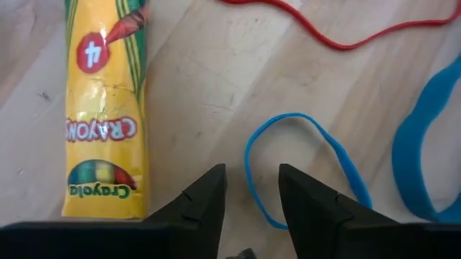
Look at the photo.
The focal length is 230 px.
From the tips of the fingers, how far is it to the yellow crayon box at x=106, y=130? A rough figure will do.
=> 6 centimeters
